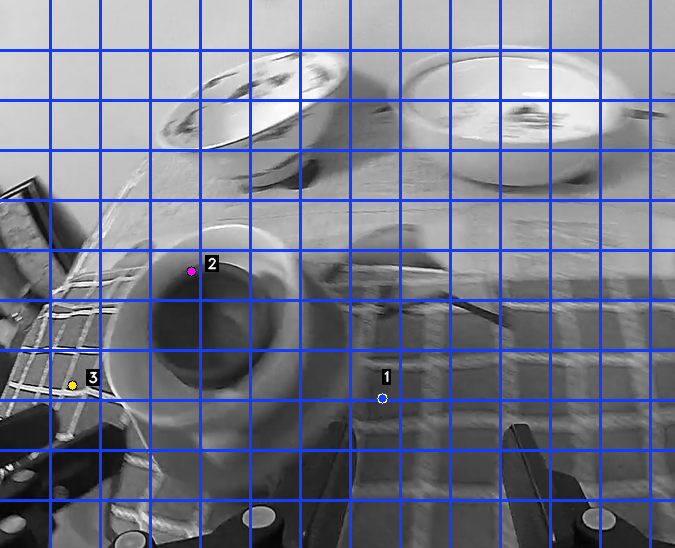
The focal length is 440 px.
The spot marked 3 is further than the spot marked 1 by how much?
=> 63 mm
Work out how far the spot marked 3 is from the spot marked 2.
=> 169 mm
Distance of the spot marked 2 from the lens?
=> 250 mm
